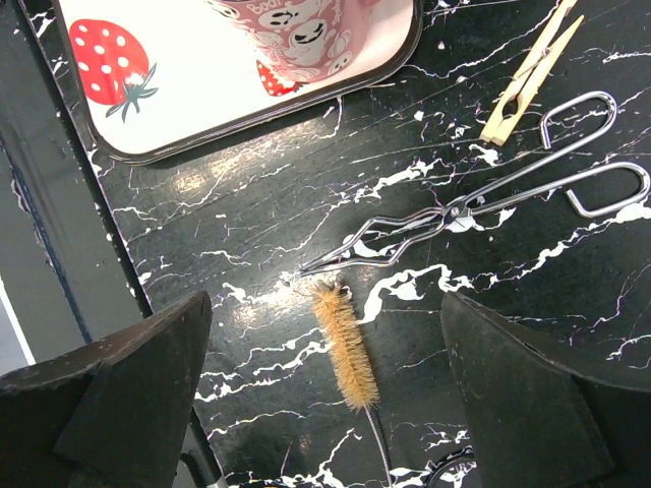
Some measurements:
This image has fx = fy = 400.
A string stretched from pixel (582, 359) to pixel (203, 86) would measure 303 millimeters.
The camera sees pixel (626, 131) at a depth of 253 millimeters.
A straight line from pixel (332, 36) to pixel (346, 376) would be 221 millimeters long.
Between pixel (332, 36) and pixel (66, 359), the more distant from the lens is pixel (332, 36).
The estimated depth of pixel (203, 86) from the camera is 302 millimeters.
